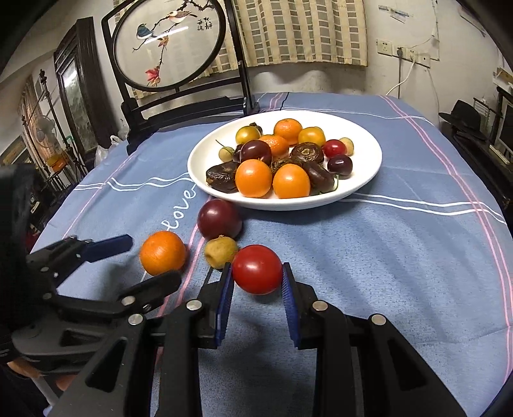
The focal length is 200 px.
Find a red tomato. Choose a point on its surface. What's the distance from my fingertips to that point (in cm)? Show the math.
Where the fingertips would meet: at (259, 272), depth ≈ 12.9 cm
Red tomato: at (257, 272), depth ≈ 10.6 cm
Forward = object depth - fingertip depth = 10.6 - 12.9 = -2.3 cm
Right of the fingertips ≈ -0.1 cm
Down from the fingertips ≈ -0.6 cm
Total distance = √(forward² + right² + down²) = √((-2.3)² + (-0.1)² + (-0.6)²) = 2.4 cm
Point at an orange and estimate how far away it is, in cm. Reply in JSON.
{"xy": [163, 252], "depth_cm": 14.6}
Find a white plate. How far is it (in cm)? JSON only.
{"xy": [204, 157], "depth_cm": 26.8}
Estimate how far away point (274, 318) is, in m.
0.126
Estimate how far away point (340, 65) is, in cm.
71.8
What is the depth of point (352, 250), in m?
0.153
